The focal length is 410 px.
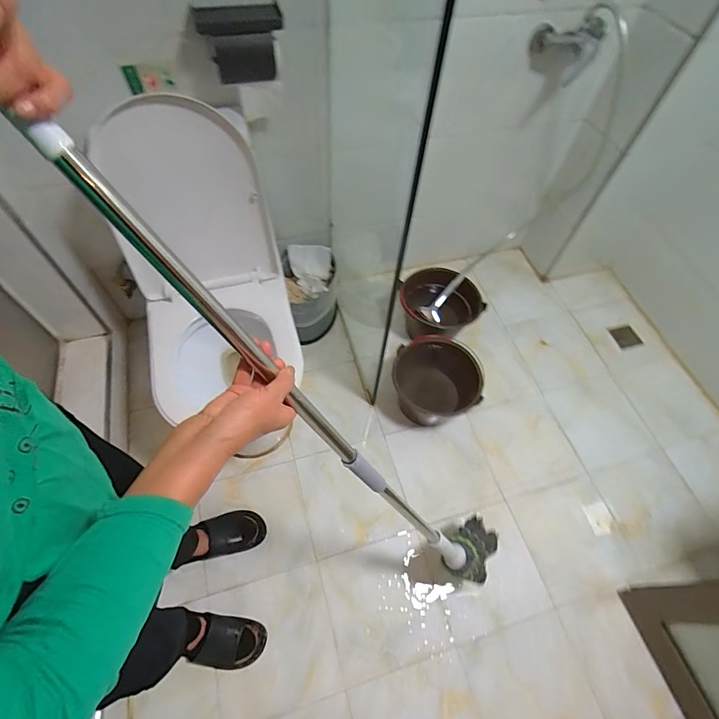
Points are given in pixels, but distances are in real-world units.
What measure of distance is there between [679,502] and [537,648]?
2.097 ft

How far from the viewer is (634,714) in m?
1.004

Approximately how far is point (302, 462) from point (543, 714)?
87.8cm

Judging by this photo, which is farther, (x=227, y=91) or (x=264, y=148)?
(x=264, y=148)

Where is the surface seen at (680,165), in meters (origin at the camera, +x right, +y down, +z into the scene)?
(1.032, -0.624, 1.315)

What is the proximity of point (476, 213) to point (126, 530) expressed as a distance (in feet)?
5.644

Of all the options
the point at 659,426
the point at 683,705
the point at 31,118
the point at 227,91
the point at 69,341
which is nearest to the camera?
the point at 31,118

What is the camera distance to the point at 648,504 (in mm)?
1255

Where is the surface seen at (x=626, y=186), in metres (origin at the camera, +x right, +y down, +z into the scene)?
(0.935, -0.605, 1.432)

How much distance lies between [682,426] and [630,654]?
79.5 cm

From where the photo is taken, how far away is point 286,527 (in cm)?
118.9

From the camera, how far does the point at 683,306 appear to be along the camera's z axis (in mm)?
1489

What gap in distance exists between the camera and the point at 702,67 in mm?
1126

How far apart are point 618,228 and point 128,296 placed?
1750mm

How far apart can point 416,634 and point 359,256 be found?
1.158 m

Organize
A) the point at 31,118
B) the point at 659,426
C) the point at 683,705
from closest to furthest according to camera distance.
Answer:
the point at 31,118 < the point at 683,705 < the point at 659,426

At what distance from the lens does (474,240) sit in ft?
5.996

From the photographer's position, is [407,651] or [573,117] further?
[573,117]

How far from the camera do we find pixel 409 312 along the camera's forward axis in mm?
1359

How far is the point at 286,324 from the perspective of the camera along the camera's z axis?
3.607 feet

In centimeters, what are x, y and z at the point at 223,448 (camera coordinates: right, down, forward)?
(-12.7, 8.4, 38.3)

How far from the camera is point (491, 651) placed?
1066mm

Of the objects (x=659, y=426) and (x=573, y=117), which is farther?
(x=659, y=426)
